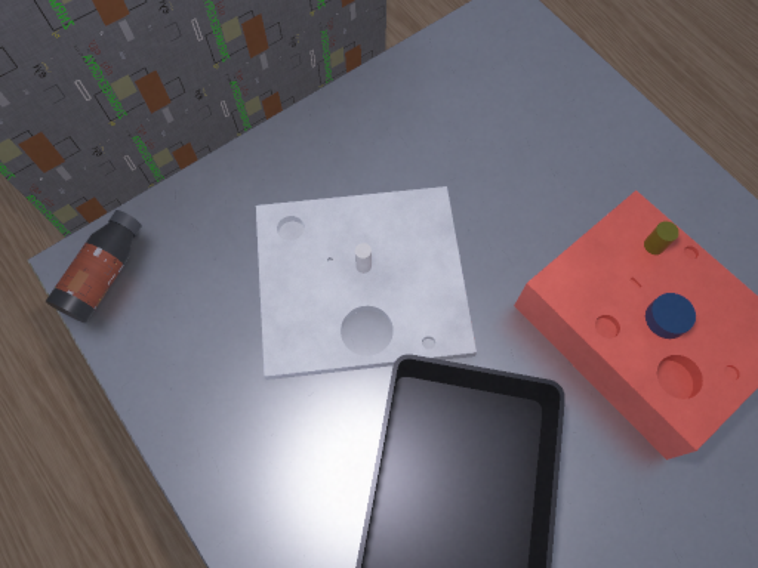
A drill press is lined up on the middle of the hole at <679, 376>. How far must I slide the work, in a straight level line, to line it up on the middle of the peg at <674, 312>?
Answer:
About 54 millimeters.
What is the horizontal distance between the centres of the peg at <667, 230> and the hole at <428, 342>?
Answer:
About 230 millimeters.
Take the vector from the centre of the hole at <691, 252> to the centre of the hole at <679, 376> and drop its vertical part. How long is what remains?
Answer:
About 125 millimeters.
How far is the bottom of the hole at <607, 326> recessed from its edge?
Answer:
About 9 millimeters.
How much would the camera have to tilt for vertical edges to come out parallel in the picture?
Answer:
About 68 deg.
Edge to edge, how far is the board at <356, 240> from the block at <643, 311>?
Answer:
About 49 millimeters.
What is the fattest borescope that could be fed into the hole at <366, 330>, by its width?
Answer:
About 52 millimeters.
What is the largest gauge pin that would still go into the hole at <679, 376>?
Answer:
About 40 millimeters.
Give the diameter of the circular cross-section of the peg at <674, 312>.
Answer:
About 39 millimeters.
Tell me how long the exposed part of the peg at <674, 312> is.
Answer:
About 17 millimeters.
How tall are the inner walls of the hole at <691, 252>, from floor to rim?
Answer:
About 6 millimeters.
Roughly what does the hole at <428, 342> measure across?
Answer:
About 14 millimeters.
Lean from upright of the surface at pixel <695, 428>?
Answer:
About 90 deg.
